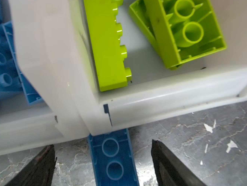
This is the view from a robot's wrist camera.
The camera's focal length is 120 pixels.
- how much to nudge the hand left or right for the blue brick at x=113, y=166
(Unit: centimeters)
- Right 0.7 centimeters
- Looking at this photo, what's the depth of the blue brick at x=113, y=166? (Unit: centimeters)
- 9.6 centimeters
